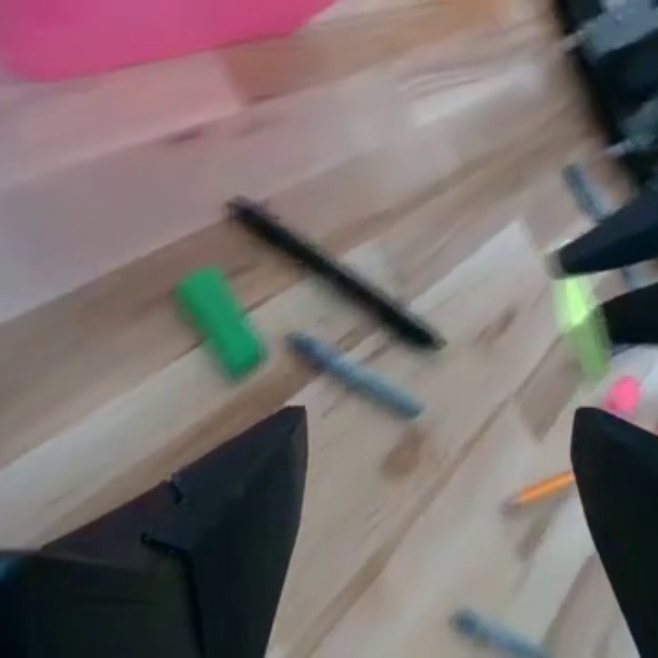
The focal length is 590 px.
Put a dot at the midpoint of the red eraser at pixel x=622, y=395 and the green eraser at pixel x=212, y=309: is the green eraser at pixel x=212, y=309 to the dot's left or right?
[1] left [2] right
Answer: [1]
Drawing a vertical divider line midway between the red eraser at pixel x=622, y=395 and the green eraser at pixel x=212, y=309, which side of it is the red eraser at pixel x=622, y=395 on, right or left?
[1] right [2] left
Answer: [1]
First claim: the green eraser at pixel x=212, y=309 is nearer the camera than the red eraser at pixel x=622, y=395. Second claim: the red eraser at pixel x=622, y=395 is nearer the camera than the green eraser at pixel x=212, y=309. Which is false, the second claim or the first claim?
[1] the first claim [2] the second claim
Answer: [2]
Does reaching the green eraser at pixel x=212, y=309 with the camera take a longer move than reaching the red eraser at pixel x=622, y=395?
[1] no [2] yes
Answer: [1]
